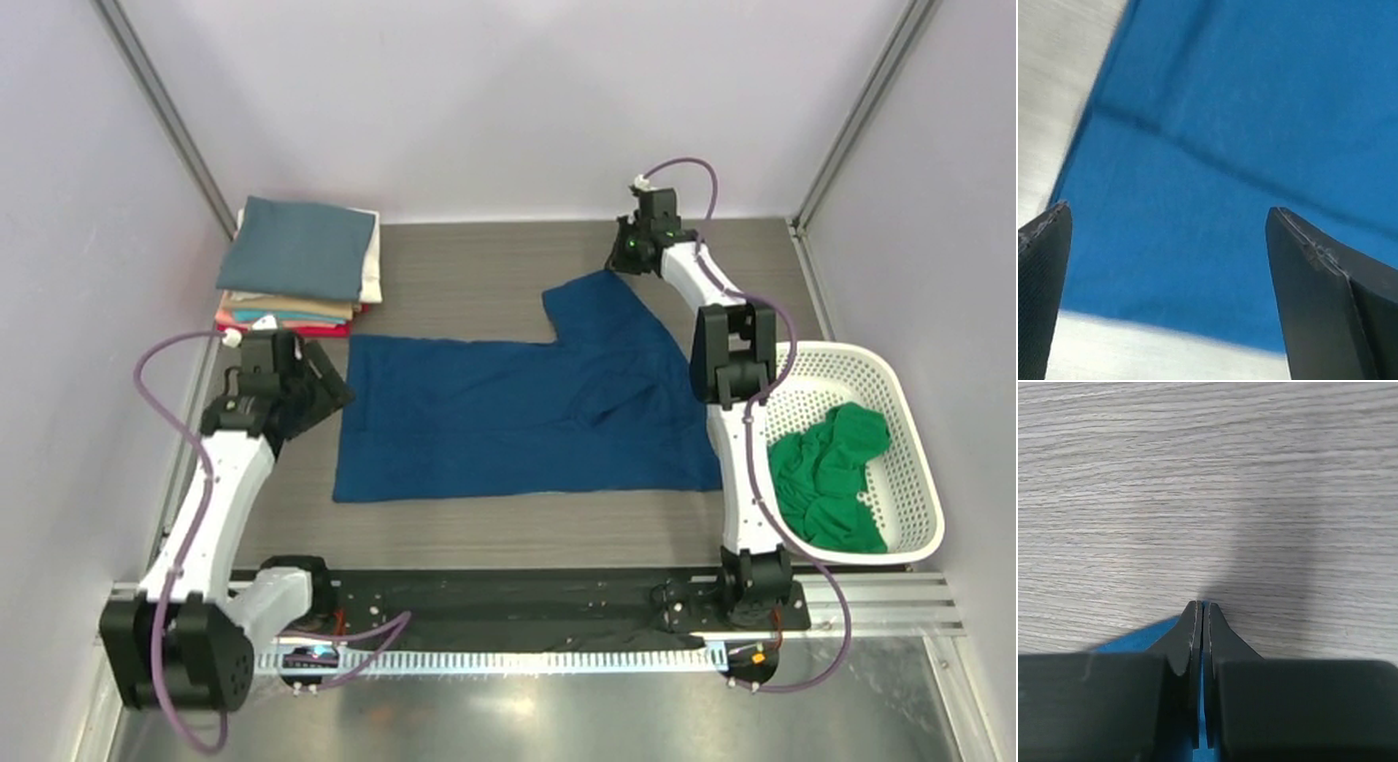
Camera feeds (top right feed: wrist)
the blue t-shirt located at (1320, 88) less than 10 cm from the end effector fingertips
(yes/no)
no

